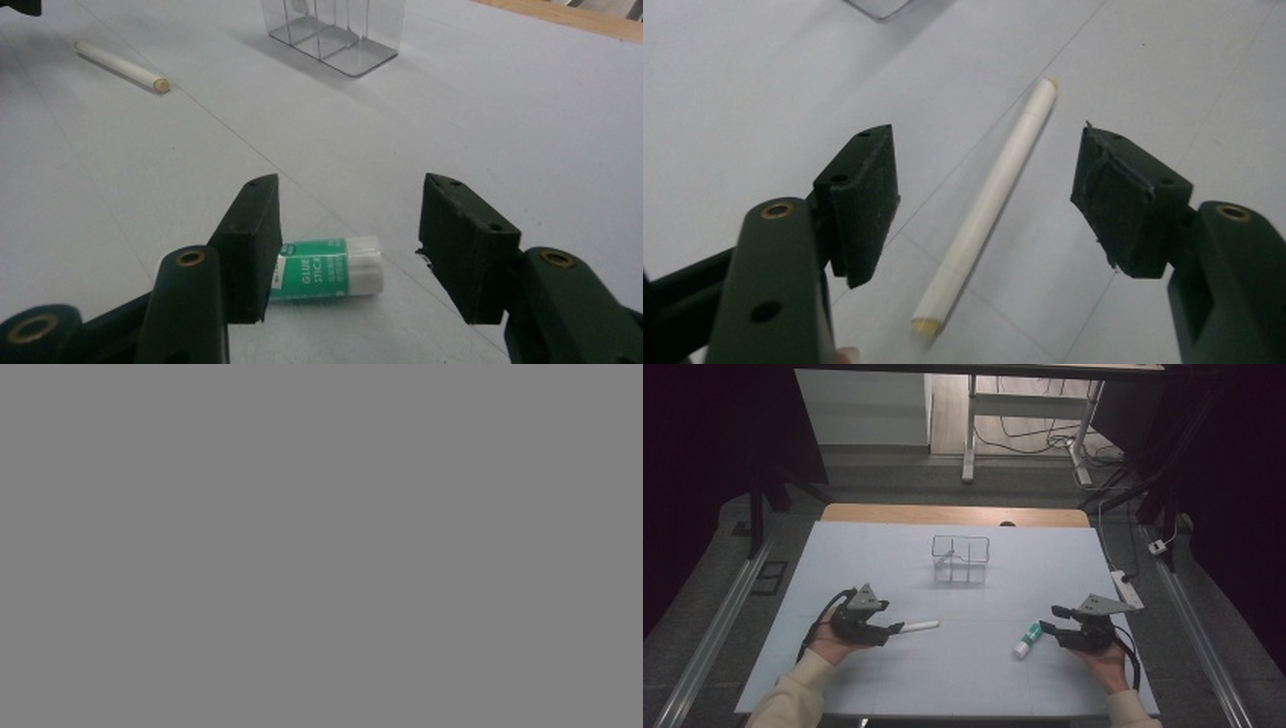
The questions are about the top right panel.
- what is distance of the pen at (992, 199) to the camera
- About 15.9 cm from the camera.
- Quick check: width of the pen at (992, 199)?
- 1.4 cm
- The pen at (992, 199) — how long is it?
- I'd say 14.5 cm.
